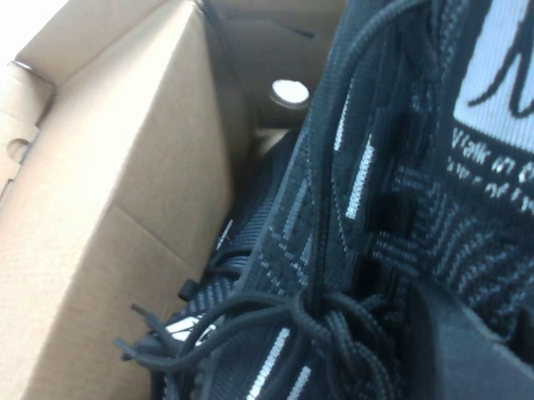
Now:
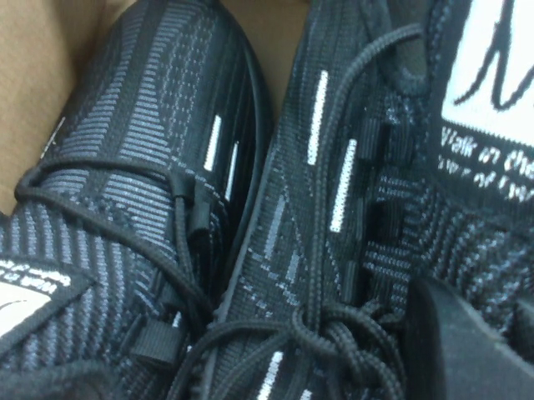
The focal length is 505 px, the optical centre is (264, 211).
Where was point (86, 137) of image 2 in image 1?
[250, 234]
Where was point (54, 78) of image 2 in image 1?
[222, 192]
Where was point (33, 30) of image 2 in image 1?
[213, 161]
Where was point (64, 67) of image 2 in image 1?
[228, 183]
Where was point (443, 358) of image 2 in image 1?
on the gripper
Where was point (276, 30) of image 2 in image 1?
hidden
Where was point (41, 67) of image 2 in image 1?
[215, 185]
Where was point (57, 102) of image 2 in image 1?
[222, 208]
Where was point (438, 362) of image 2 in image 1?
on the gripper
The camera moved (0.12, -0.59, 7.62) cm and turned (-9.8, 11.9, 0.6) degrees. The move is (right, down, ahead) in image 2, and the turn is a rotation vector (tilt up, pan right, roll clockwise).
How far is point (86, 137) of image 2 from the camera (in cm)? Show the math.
Same point in image 1: (250, 234)
Lens distortion: small
Corrected for the turn = (250, 234) rotated by (9.8, -11.9, -0.6) degrees = (142, 147)
Shift in x = 142 - 86 = 56 px
Pixels from centre = 142 - 264 = -122 px
Depth = (focal length * move right - pixels from centre * move ahead) / shift = (505 * 0.12 - (-122) * 7.62) / 56 = (60.6 - (-929.64)) / 56 = 990.24 / 56 = 17.7 cm
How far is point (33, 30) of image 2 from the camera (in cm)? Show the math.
Same point in image 1: (213, 161)
Lens distortion: small
Corrected for the turn = (213, 161) rotated by (9.8, -11.9, -0.6) degrees = (98, 68)
Shift in x = 98 - 33 = 65 px
Pixels from centre = 98 - 264 = -166 px
Depth = (focal length * move right - pixels from centre * move ahead) / shift = (505 * 0.12 - (-166) * 7.62) / 65 = (60.6 - (-1264.92)) / 65 = 1325.52 / 65 = 20.4 cm
